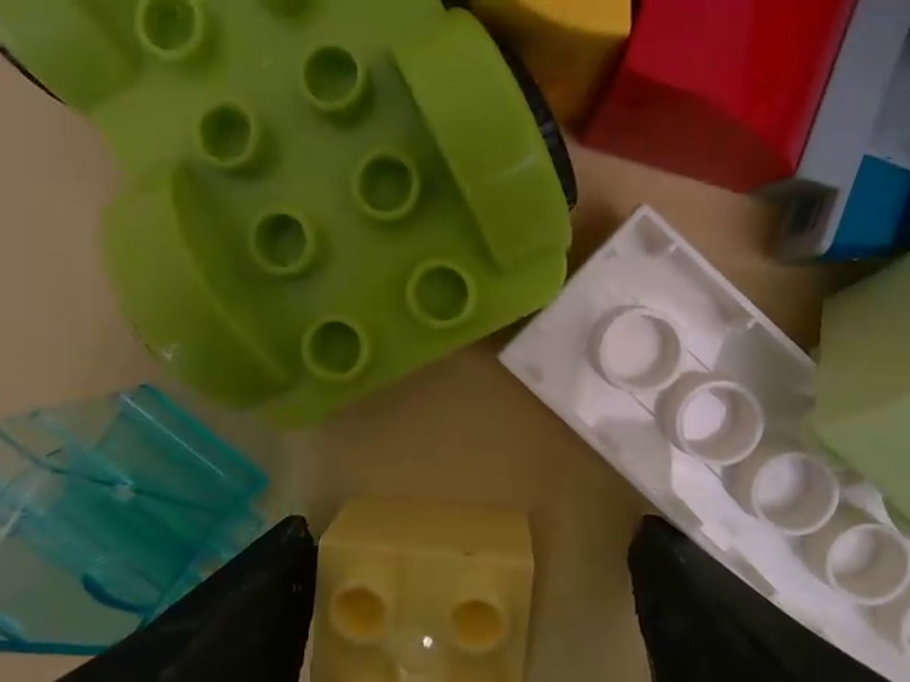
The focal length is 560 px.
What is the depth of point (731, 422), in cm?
8.5
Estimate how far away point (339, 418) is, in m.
0.101
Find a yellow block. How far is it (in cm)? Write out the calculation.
Pixel: (421, 583)
Edges: (317, 589), (529, 600)
Apparent size = √((529 − 317)² + (600 − 589)²) = 212 px
Physical size ≈ 3.2 cm
Depth = focal length × physical size / apparent size = 560 × 3.2 / 212 = 8.5 cm
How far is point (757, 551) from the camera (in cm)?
8.6
